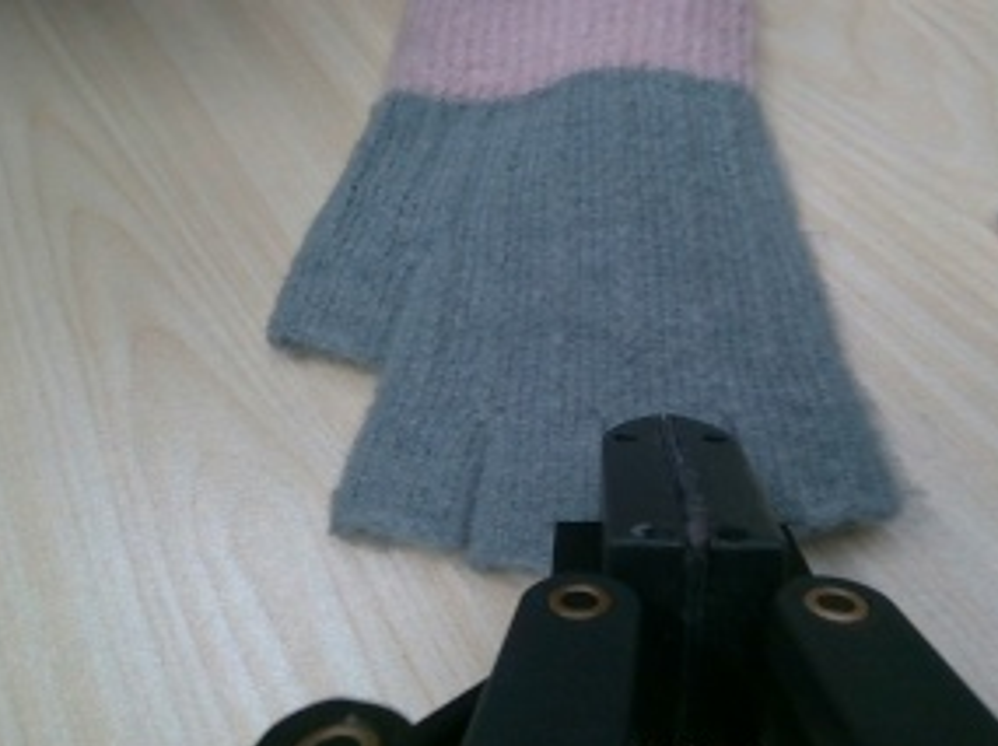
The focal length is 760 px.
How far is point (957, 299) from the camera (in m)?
0.149
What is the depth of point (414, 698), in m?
0.125
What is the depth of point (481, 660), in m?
0.127
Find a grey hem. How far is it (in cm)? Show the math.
Location: (600, 295)
Endpoints: (272, 315), (806, 240)
Span in pixels = √((806 - 272)² + (315 - 240)²) = 539 px
Physical span ≈ 11.1 cm
Depth = focal length × physical span / span in pixels = 760 × 11.1 / 539 = 15.7 cm
